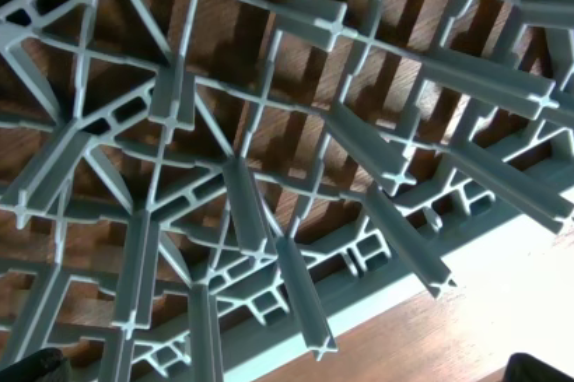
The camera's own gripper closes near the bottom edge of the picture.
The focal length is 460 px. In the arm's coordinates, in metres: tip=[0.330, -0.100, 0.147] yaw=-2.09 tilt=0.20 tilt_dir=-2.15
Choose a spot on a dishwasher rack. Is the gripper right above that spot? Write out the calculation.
Dishwasher rack: at (231, 197)
Spot straight below the gripper: (236, 199)
Gap right in the picture ≈ -0.001 m
Gap up in the picture ≈ -0.005 m
Picture right, in the arm's axes = (cos(yaw), sin(yaw)) = (cos(-2.09), sin(-2.09)) = (-0.496, -0.868)
Picture up, in the arm's axes = (-sin(yaw), cos(yaw)) = (0.868, -0.496)
Move = gap right · picture right + gap up · picture up = -0.001 · (-0.496, -0.868) + (-0.005) · (0.868, -0.496) = (-0.004, 0.003) m
Target = tip + move = (0.330, -0.100) + (-0.004, 0.003) = (0.326, -0.097) m
Distance to move = √((-0.004)² + 0.003²) = 0.005 m
Lined up (within 0.02 m)? 0.005 < 0.02, so yes
